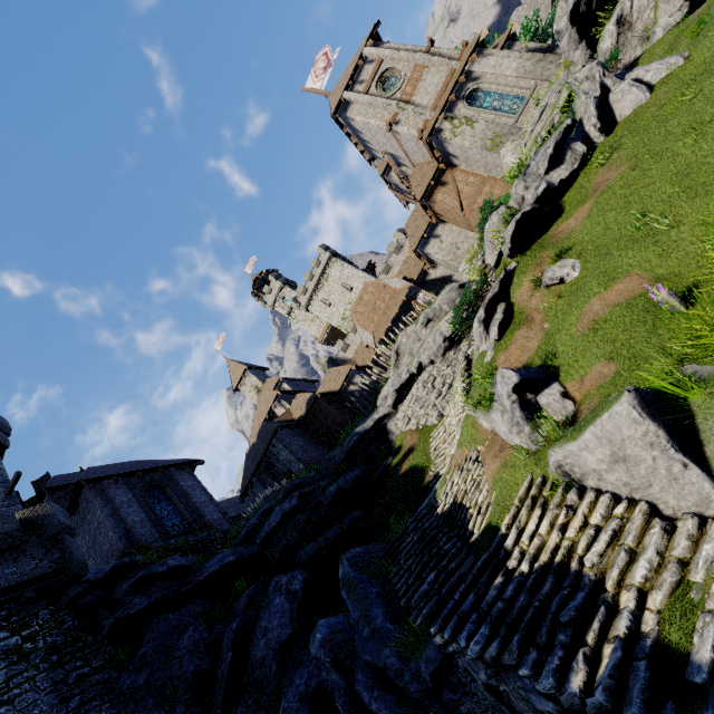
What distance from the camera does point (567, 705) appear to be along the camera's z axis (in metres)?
4.82

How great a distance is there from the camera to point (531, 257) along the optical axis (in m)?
12.7

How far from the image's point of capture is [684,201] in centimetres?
824

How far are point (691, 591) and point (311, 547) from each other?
14.6 metres

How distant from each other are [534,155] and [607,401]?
1103 cm

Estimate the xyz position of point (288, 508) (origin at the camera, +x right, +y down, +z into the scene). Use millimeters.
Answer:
(-3333, 7344, 17344)

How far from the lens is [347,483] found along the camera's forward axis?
1906 centimetres

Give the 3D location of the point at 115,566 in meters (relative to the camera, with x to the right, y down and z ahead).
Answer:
(-9.85, 8.53, 14.56)

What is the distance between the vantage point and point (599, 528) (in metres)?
6.26

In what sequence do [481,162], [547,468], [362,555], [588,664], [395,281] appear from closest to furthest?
[588,664] → [547,468] → [362,555] → [481,162] → [395,281]

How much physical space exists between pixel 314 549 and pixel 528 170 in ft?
60.0

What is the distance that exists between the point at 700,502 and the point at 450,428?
10.5 m

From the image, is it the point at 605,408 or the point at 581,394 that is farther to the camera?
the point at 581,394

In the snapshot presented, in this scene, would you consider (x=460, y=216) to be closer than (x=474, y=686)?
No

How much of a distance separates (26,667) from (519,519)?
53.5ft

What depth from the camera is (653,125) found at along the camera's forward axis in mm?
10555

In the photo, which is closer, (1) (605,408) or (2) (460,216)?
(1) (605,408)

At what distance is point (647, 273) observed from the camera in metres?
8.30

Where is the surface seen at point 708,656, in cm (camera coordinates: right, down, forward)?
(375, 319, 380)

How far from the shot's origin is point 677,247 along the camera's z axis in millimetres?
7977

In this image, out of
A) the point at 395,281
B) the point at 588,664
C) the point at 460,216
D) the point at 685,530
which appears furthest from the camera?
the point at 395,281

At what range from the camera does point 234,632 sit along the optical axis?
44.7 feet

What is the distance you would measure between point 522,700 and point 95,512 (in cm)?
2064
